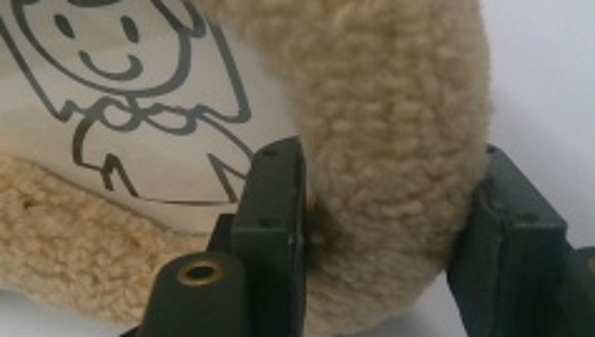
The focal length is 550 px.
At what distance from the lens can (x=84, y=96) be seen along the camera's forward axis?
0.098m

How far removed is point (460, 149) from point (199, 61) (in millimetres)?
43

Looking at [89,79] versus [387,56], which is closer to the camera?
[387,56]

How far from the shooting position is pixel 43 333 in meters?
0.149

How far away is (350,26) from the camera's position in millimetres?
65

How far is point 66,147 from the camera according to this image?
0.112 meters

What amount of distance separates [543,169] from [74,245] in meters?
0.121

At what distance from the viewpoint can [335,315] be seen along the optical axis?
0.098 m

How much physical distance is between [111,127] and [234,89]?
1.07 inches

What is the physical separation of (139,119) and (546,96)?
0.120m

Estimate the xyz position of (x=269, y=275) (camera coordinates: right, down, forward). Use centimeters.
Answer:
(-0.4, 1.4, 7.4)

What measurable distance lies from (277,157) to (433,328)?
70 millimetres

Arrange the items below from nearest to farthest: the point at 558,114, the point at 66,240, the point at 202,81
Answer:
1. the point at 202,81
2. the point at 66,240
3. the point at 558,114

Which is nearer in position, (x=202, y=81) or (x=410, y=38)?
(x=410, y=38)

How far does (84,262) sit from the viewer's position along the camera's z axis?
0.389 ft

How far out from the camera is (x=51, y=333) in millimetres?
148

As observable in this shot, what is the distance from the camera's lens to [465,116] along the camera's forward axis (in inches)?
2.93

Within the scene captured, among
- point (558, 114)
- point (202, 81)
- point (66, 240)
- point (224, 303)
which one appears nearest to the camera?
point (224, 303)

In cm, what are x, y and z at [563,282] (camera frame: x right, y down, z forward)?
(3.4, 1.5, 6.9)

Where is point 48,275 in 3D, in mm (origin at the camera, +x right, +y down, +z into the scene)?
(-53, 23, 121)

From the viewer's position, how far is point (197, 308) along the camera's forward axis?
0.064 metres

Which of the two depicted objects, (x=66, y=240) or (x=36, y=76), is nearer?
(x=36, y=76)
